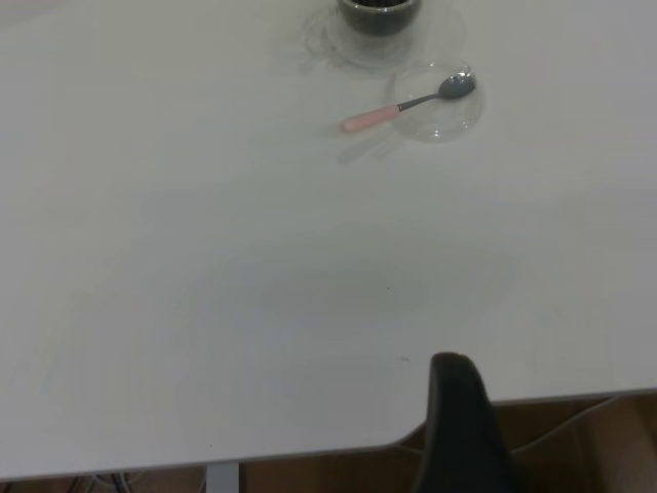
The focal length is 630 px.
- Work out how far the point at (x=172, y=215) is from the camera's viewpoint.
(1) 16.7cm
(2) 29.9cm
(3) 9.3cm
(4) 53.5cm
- 4
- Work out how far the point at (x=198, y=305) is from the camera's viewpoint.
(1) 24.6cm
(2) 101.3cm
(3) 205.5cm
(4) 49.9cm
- 4
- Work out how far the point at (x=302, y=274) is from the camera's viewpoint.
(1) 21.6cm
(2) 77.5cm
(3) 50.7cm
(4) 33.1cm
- 3
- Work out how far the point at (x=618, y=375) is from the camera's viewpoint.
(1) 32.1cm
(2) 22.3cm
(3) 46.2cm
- 3
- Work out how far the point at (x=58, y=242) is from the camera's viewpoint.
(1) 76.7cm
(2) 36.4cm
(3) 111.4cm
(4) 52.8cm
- 4
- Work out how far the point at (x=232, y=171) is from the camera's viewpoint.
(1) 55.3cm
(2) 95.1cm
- 1
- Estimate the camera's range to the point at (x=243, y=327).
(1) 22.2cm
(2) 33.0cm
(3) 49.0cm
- 3
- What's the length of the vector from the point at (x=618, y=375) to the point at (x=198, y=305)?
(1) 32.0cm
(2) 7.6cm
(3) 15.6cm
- 1
